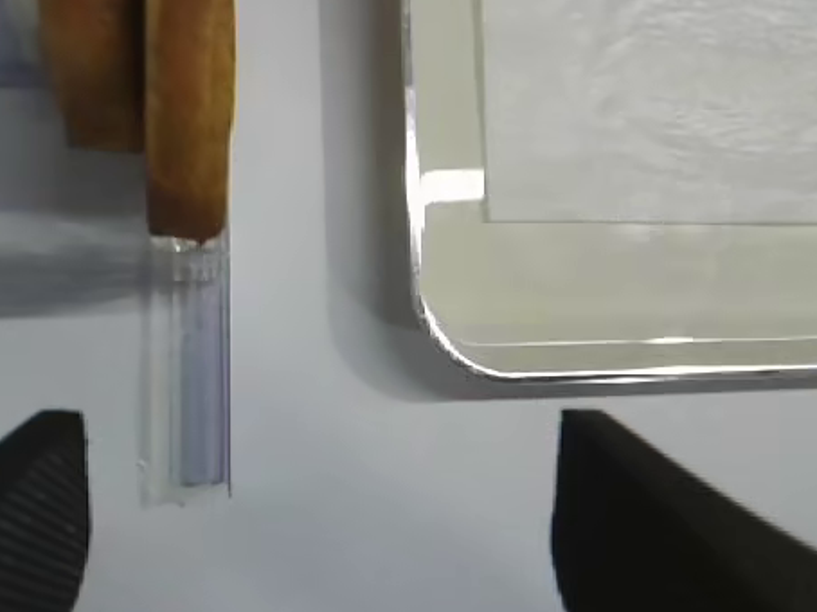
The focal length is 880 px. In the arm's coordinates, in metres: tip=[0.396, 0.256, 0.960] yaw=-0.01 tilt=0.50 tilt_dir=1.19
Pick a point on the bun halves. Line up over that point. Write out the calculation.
Bun halves: pixel (184, 40)
Spot straight below the gripper: (222, 404)
Gap right in the image ≈ -0.017 m
Gap up in the image ≈ 0.079 m
Image right, in the arm's axes = (cos(yaw), sin(yaw)) = (cos(-0.01), sin(-0.01)) = (1.000, -0.010)
Image up, in the arm's axes = (-sin(yaw), cos(yaw)) = (0.010, 1.000)
Move = gap right × image right + gap up × image up = -0.017 × (1.000, -0.010) + 0.079 × (0.010, 1.000) = (-0.016, 0.079) m
New position = tip + move = (0.396, 0.256) + (-0.016, 0.079) = (0.380, 0.335) m
Distance to move = √((-0.016)² + 0.079²) = 0.081 m
Lined up before the move (within 0.02 m)? 0.081 ≥ 0.02, so no
